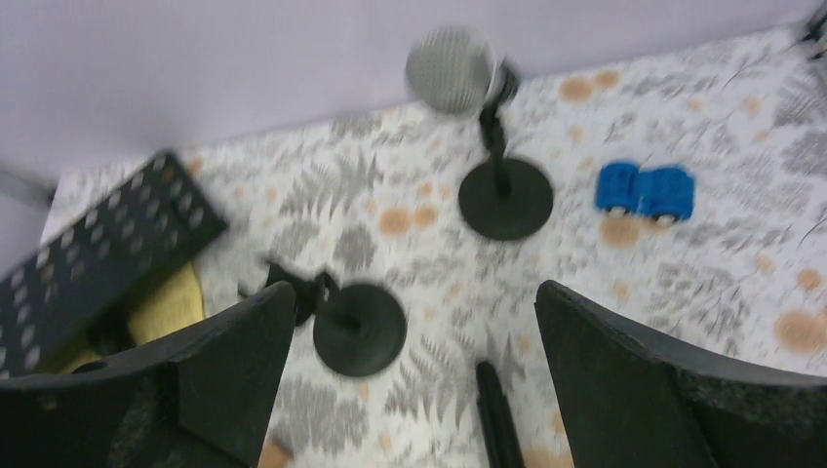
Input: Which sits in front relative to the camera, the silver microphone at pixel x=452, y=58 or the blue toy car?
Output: The silver microphone.
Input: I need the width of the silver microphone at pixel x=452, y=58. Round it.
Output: 5 centimeters.
